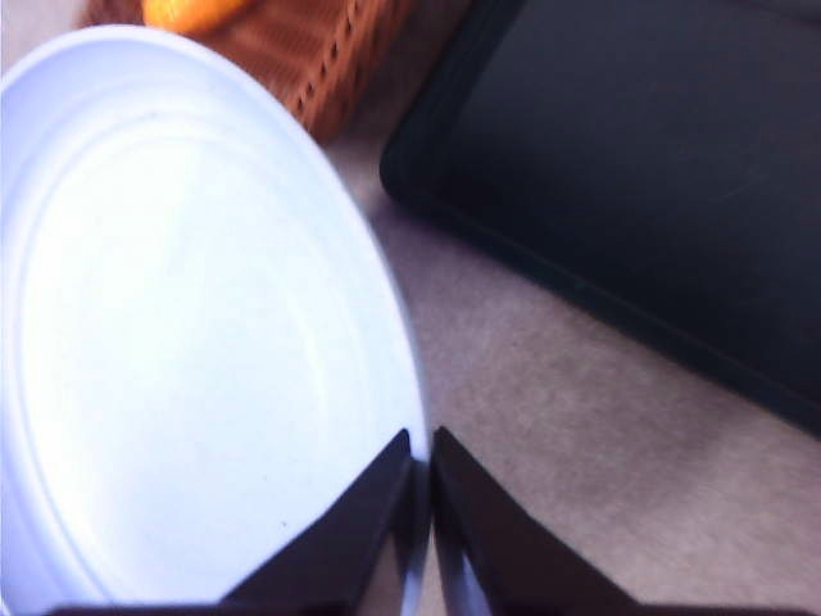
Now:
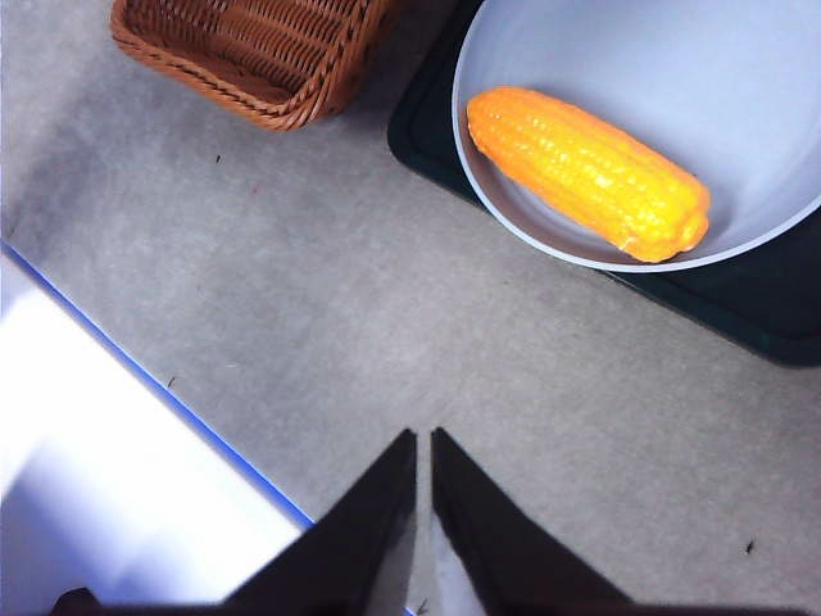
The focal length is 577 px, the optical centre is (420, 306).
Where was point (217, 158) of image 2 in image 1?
hidden
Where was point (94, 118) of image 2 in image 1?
hidden
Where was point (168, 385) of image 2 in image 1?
hidden
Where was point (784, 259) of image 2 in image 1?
out of view
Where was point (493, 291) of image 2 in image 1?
[500, 352]
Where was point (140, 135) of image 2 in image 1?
hidden
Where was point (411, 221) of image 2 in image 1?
[405, 267]
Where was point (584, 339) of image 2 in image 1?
[611, 414]
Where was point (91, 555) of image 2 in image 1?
out of view
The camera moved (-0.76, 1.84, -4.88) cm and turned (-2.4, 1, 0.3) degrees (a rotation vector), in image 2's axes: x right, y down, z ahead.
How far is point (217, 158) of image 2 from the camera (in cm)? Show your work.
In image 1: hidden, so can't triangulate
Depth ≈ 42.0 cm
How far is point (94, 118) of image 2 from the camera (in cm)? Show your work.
In image 1: hidden, so can't triangulate
Depth ≈ 48.1 cm
